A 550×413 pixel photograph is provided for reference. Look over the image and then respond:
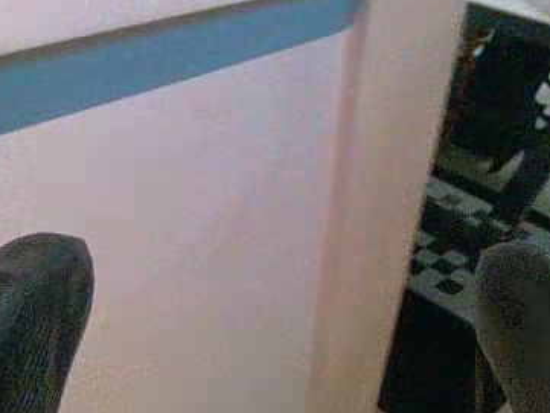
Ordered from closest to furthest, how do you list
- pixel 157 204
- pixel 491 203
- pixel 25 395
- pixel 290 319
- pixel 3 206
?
1. pixel 25 395
2. pixel 3 206
3. pixel 157 204
4. pixel 290 319
5. pixel 491 203

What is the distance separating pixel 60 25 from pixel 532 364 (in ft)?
0.734

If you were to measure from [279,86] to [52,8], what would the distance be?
0.156m

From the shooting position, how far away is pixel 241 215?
408 mm

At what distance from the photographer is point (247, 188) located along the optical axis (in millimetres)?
399

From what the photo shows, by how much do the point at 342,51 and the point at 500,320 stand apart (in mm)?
311

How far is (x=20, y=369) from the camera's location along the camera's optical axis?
7.0 centimetres

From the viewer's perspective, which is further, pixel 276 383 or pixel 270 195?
pixel 276 383

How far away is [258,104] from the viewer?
1.198 feet

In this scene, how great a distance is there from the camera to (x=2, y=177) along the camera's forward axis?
278mm

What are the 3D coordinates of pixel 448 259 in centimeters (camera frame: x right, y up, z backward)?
(26.1, -8.2, -95.3)

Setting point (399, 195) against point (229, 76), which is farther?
point (399, 195)

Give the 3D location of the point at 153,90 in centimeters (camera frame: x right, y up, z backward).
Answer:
(-6.2, 5.8, -30.9)

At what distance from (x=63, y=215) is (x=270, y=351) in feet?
0.875

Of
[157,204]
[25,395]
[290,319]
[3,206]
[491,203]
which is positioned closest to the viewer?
[25,395]

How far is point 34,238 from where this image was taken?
93 mm

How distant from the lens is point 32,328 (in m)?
0.074

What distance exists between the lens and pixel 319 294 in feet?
1.738

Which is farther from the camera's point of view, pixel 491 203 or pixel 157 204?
pixel 491 203

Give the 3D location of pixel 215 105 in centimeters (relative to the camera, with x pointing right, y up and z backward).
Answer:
(-3.3, 5.5, -34.3)

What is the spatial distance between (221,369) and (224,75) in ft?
0.835

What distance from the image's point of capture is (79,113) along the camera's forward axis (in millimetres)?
287

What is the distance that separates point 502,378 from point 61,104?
0.237 meters
